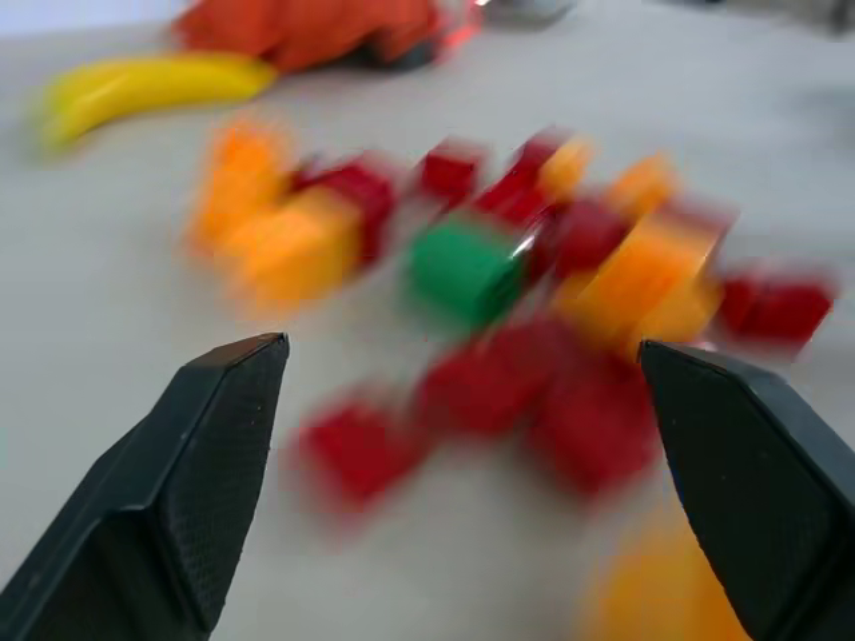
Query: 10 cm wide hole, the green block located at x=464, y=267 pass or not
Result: Yes
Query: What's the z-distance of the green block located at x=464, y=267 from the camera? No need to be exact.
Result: Around 8 in
